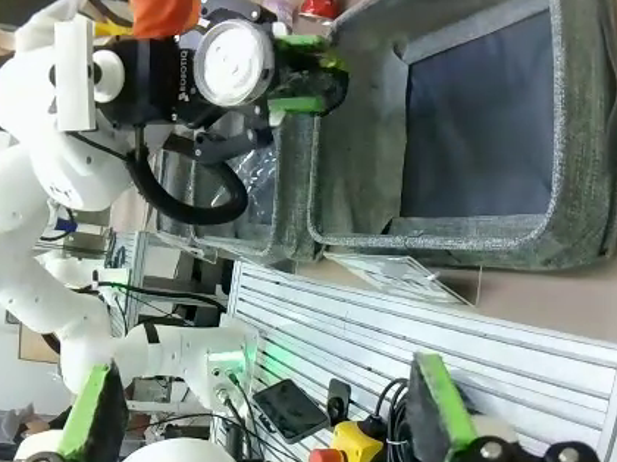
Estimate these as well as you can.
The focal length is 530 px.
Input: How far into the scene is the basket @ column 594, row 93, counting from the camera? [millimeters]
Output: 288 mm
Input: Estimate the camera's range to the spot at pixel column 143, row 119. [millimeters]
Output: 403 mm
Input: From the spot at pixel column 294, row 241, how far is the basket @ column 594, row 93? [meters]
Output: 0.380 m
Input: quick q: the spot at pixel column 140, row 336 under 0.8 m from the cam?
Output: no
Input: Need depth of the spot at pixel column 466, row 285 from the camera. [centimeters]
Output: 43.0 cm
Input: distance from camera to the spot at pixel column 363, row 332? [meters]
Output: 0.785 m
